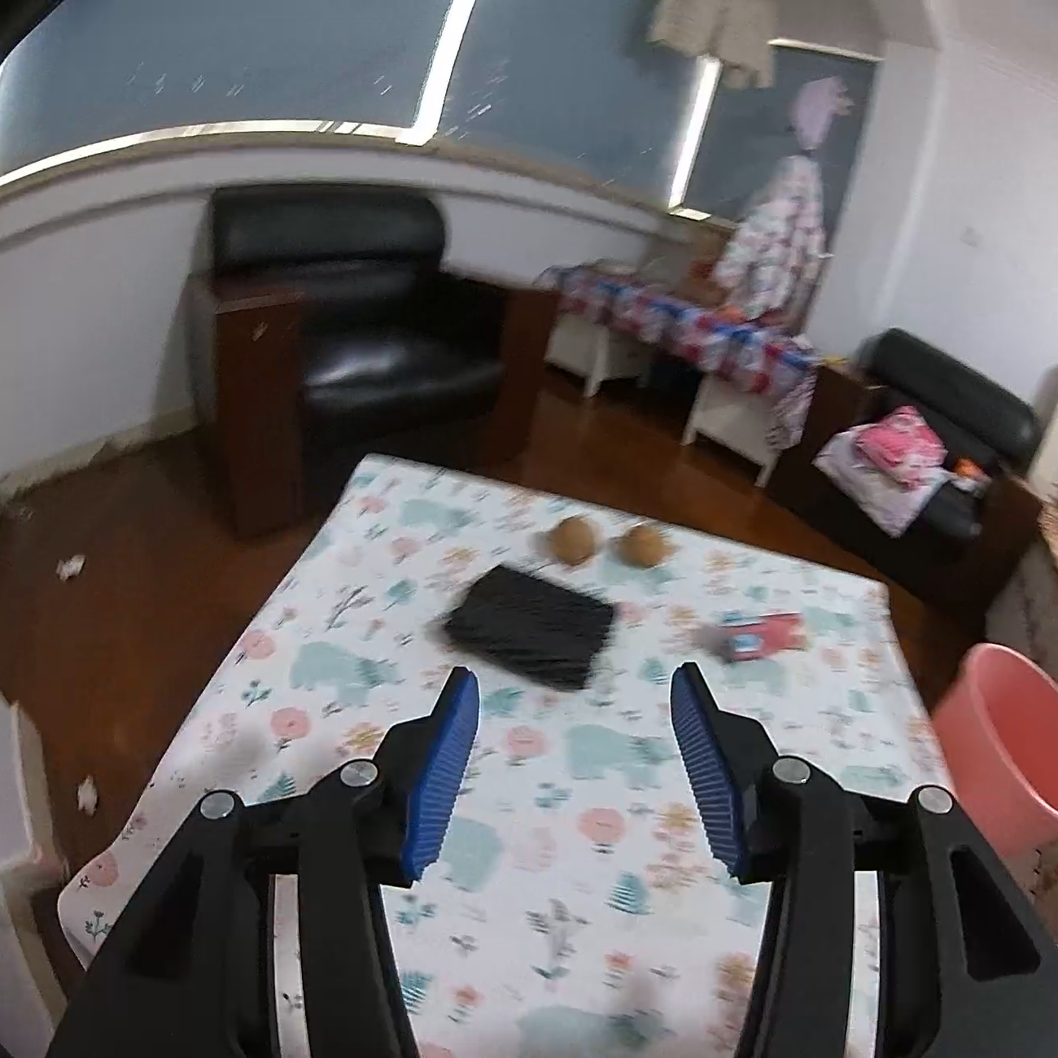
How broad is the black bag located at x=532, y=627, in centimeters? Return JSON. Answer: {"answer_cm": 9.5}
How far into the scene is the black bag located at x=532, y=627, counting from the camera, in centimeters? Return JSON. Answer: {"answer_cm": 31.0}
